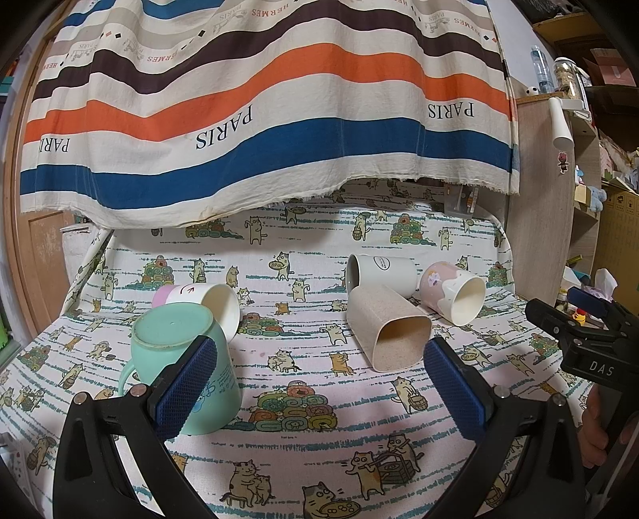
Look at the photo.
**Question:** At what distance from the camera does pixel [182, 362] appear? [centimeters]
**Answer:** Roughly 8.0 cm.

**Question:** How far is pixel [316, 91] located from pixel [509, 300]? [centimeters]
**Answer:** Roughly 56.1 cm.

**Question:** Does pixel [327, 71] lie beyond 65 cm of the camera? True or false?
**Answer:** False.

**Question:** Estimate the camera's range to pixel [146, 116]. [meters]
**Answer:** Roughly 0.319 m.

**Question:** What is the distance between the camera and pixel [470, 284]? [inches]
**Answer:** Roughly 13.2 in.

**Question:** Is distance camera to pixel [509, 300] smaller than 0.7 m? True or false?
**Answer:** True.

